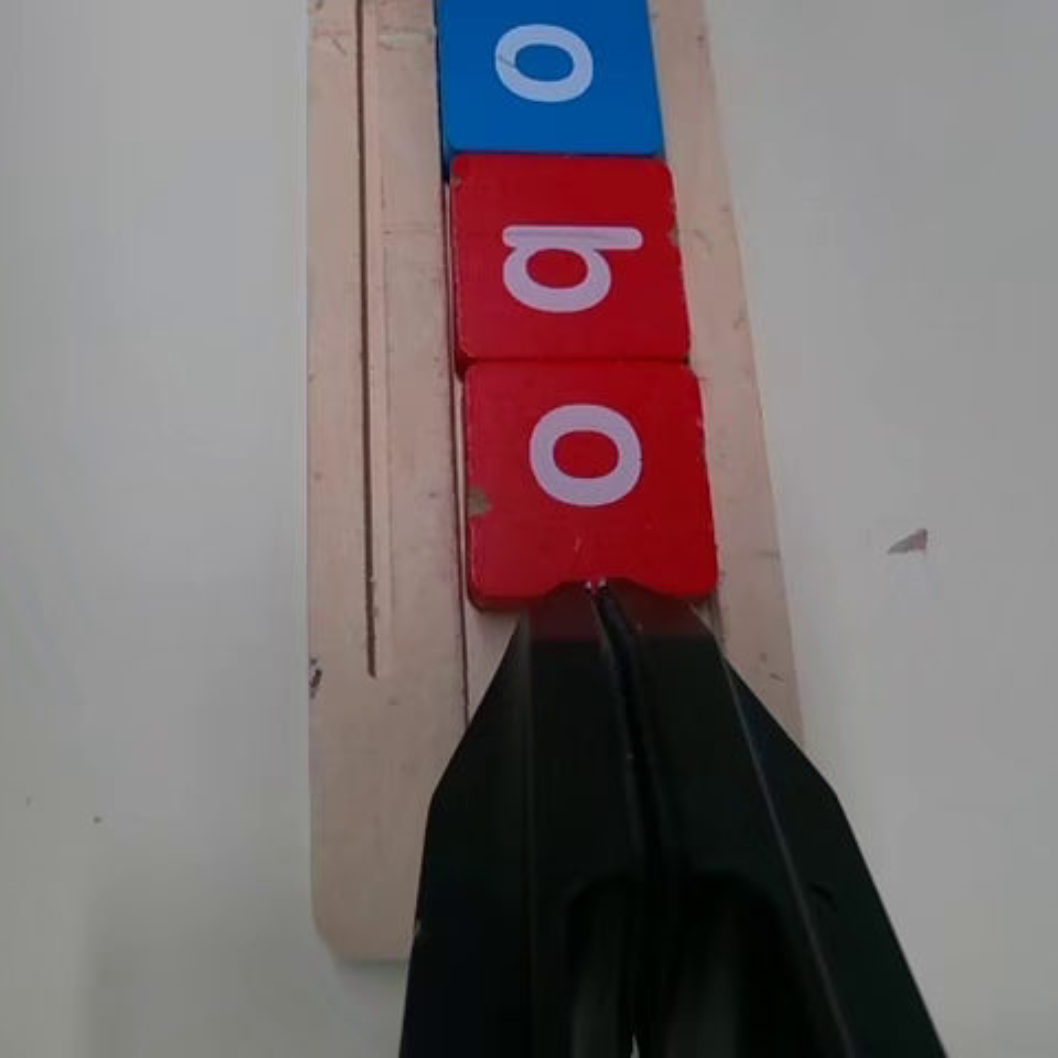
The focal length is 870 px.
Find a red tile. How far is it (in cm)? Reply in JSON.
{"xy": [587, 452], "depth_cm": 11.0}
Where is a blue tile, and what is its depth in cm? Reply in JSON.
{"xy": [591, 104], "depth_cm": 12.2}
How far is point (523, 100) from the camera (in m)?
0.120
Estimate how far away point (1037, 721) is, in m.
0.119
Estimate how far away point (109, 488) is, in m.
0.113
